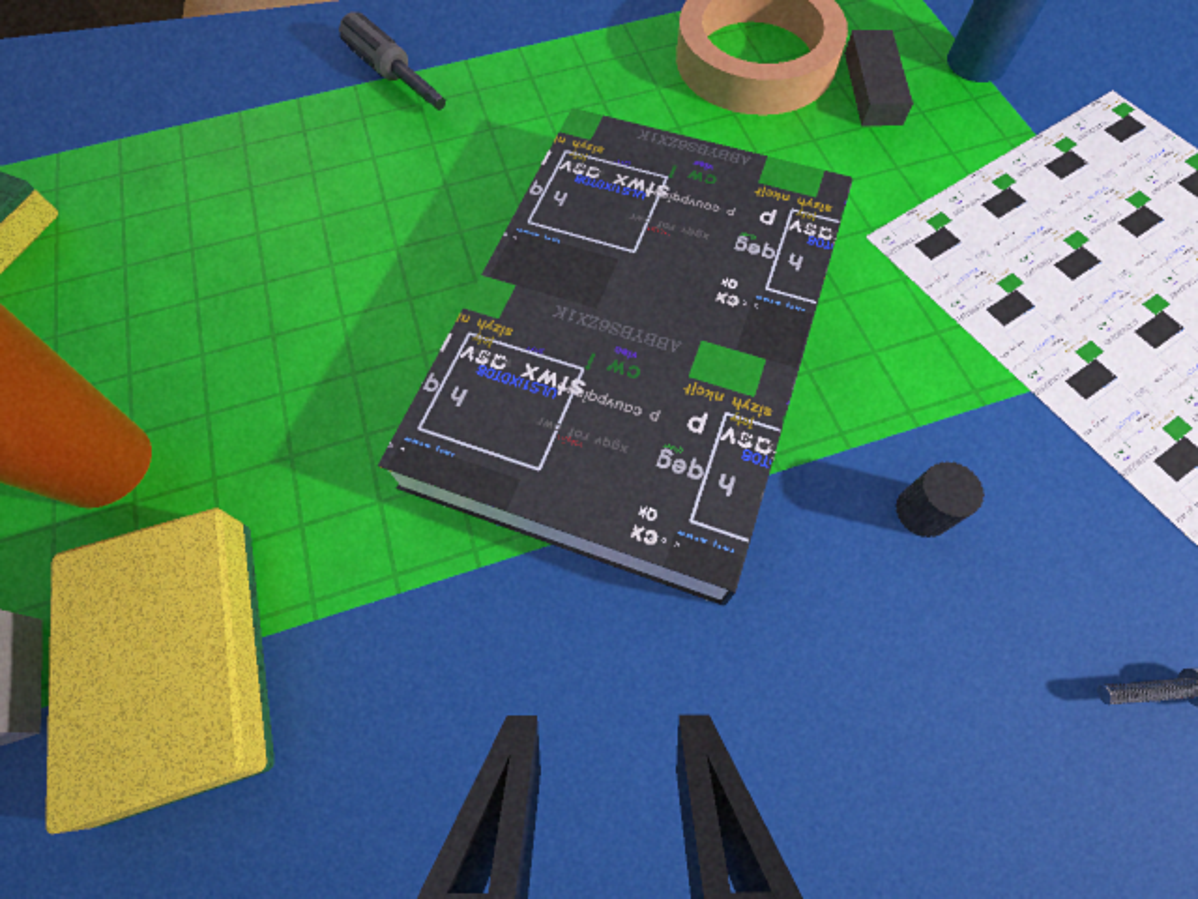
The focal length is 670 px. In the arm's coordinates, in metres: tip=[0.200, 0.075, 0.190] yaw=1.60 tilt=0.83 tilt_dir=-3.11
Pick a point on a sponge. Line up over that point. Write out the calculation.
Sponge: at (154, 671)
Going straight down, the gripper lands at: (608, 746)
Offset right in the image ≈ -0.176 m
Offset up in the image ≈ 0.027 m
Image right, in the arm's axes = (cos(yaw), sin(yaw)) = (cos(1.60), sin(1.60)) = (-0.029, 1.000)
Image up, in the arm's axes = (-sin(yaw), cos(yaw)) = (-1.000, -0.029)
Move = offset right × image right + offset up × image up = -0.176 × (-0.029, 1.000) + 0.027 × (-1.000, -0.029) = (-0.022, -0.177) m
Goal = tip + move = (0.200, 0.075) + (-0.022, -0.177) = (0.178, -0.102) m
Length of the move = √((-0.022)² + (-0.177)²) = 0.178 m
Lined up before moving (within 0.02 m)? 0.178 ≥ 0.02, so no
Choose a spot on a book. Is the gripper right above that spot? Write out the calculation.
Book: at (629, 353)
Going straight down, the gripper lands at: (608, 746)
Offset right in the image ≈ 0.012 m
Offset up in the image ≈ 0.169 m
Image right, in the arm's axes = (cos(yaw), sin(yaw)) = (cos(1.60), sin(1.60)) = (-0.029, 1.000)
Image up, in the arm's axes = (-sin(yaw), cos(yaw)) = (-1.000, -0.029)
Move = offset right × image right + offset up × image up = 0.012 × (-0.029, 1.000) + 0.169 × (-1.000, -0.029) = (-0.169, 0.007) m
Goal = tip + move = (0.200, 0.075) + (-0.169, 0.007) = (0.031, 0.082) m
Length of the move = √((-0.169)² + 0.007²) = 0.169 m
Lined up (within 0.02 m)? 0.169 ≥ 0.02, so no
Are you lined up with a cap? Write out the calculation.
Cap: at (940, 499)
Going straight down, the gripper lands at: (608, 746)
Offset right in the image ≈ 0.141 m
Offset up in the image ≈ 0.094 m
Image right, in the arm's axes = (cos(yaw), sin(yaw)) = (cos(1.60), sin(1.60)) = (-0.029, 1.000)
Image up, in the arm's axes = (-sin(yaw), cos(yaw)) = (-1.000, -0.029)
Move = offset right × image right + offset up × image up = 0.141 × (-0.029, 1.000) + 0.094 × (-1.000, -0.029) = (-0.098, 0.138) m
Goal = tip + move = (0.200, 0.075) + (-0.098, 0.138) = (0.102, 0.213) m
Length of the move = √((-0.098)² + 0.138²) = 0.169 m
Lined up (within 0.02 m)? 0.169 ≥ 0.02, so no
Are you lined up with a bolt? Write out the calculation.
Bolt: at (1154, 690)
Going straight down, the gripper lands at: (608, 746)
Offset right in the image ≈ 0.219 m
Offset up in the image ≈ 0.019 m
Image right, in the arm's axes = (cos(yaw), sin(yaw)) = (cos(1.60), sin(1.60)) = (-0.029, 1.000)
Image up, in the arm's axes = (-sin(yaw), cos(yaw)) = (-1.000, -0.029)
Move = offset right × image right + offset up × image up = 0.219 × (-0.029, 1.000) + 0.019 × (-1.000, -0.029) = (-0.025, 0.218) m
Goal = tip + move = (0.200, 0.075) + (-0.025, 0.218) = (0.175, 0.293) m
Length of the move = √((-0.025)² + 0.218²) = 0.219 m
Lined up (within 0.02 m)? 0.219 ≥ 0.02, so no
